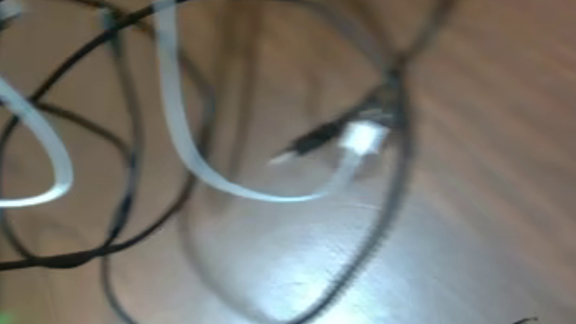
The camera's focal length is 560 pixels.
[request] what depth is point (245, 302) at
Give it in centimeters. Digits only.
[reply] 34.6
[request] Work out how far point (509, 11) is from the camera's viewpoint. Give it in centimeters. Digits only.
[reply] 27.6
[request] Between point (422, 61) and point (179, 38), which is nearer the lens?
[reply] point (422, 61)
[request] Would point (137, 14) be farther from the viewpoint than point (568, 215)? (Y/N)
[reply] Y
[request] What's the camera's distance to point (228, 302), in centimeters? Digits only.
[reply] 35.2
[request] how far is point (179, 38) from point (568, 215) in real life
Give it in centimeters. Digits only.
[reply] 24.3
